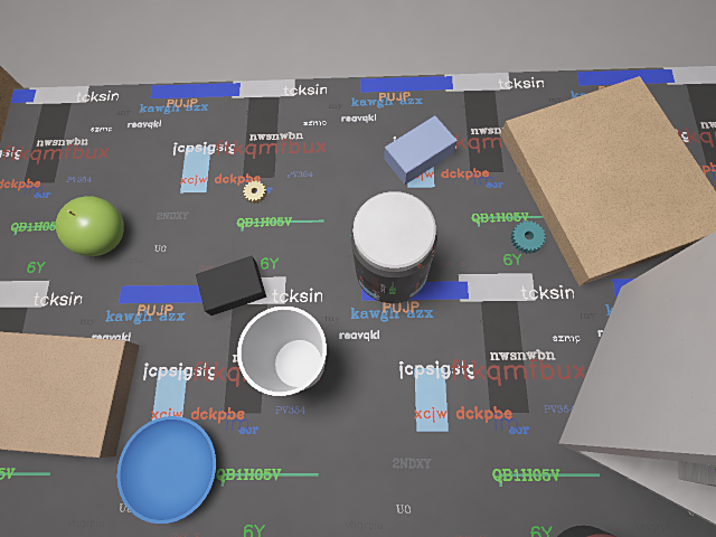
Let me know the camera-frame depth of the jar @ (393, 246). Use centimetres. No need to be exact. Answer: 42 cm
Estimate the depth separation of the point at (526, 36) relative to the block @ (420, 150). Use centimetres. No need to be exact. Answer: 109 cm
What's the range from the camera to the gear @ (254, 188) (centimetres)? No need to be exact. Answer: 57 cm
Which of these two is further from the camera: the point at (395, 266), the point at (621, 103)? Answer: the point at (621, 103)
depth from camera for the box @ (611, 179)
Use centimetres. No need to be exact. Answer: 53 cm
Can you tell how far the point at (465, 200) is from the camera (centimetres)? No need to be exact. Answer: 56 cm
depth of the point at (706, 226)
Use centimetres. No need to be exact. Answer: 51 cm
